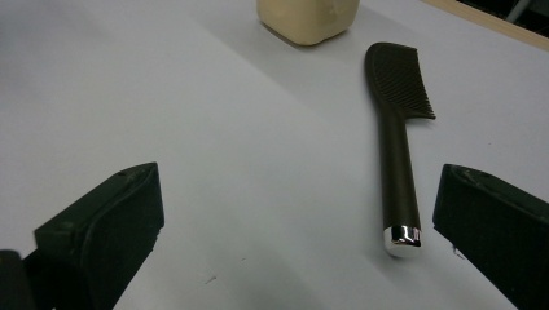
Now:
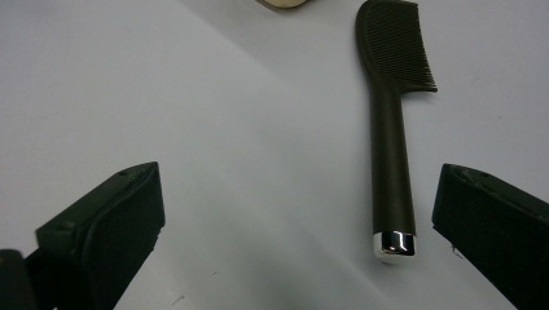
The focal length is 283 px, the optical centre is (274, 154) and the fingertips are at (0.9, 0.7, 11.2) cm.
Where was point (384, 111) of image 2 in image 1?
[391, 131]
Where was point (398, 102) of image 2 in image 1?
[402, 125]
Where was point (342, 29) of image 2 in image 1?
[353, 65]
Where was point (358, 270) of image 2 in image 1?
[369, 263]
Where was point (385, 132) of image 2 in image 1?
[392, 147]
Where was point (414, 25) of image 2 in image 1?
[415, 65]
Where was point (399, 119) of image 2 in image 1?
[404, 138]
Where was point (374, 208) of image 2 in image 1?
[384, 209]
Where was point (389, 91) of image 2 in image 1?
[394, 114]
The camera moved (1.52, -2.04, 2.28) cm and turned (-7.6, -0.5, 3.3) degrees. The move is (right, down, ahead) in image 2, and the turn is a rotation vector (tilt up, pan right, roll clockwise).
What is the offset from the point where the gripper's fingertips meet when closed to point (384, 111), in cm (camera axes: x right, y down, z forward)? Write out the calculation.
Same point in image 1: (391, 131)
Lens distortion: small
Corrected for the turn = (391, 131) rotated by (7.6, 0.5, -3.3) degrees = (394, 85)
Shift in y = 85 - 111 = -26 px
Pixels from centre = 85 - 154 = -69 px
Depth = (focal length * move down - pixels from centre * move ahead) / shift = (283 * (-2.04) - (-69) * 2.28) / (-26) = (-577.32 - (-157.32)) / (-26) = -420 / (-26) = 16.2 cm
Right of the camera = (x - centre x) * depth / focal length = (384 - 274) * 16.2 / 283 = 6.3 cm
Down from the camera = (y - centre y) * depth / focal length = (111 - 154) * 16.2 / 283 = -2.5 cm
From the fingertips = (right, down, depth) - fingertips = (6.3, -2.5, 16.2) - (0.9, 0.7, 11.2) = (5.4, -3.2, 5.0) cm
Between the fingers? no
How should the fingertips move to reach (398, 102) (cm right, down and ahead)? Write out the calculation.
Same point in image 1: (402, 125)
Lens distortion: small
Corrected for the turn = (402, 125) rotated by (7.6, 0.5, -3.3) degrees = (405, 78)
Shift in y = 78 - 102 = -24 px
Pixels from centre = 78 - 154 = -76 px
Depth = (focal length * move down - pixels from centre * move ahead) / shift = (283 * (-2.04) - (-76) * 2.28) / (-24) = (-577.32 - (-173.28)) / (-24) = -404.04 / (-24) = 16.8 cm
Right of the camera = (x - centre x) * depth / focal length = (398 - 274) * 16.8 / 283 = 7.4 cm
Down from the camera = (y - centre y) * depth / focal length = (102 - 154) * 16.8 / 283 = -3.1 cm
From the fingertips = (right, down, depth) - fingertips = (7.4, -3.1, 16.8) - (0.9, 0.7, 11.2) = (6.5, -3.8, 5.6) cm
Between the fingers? no
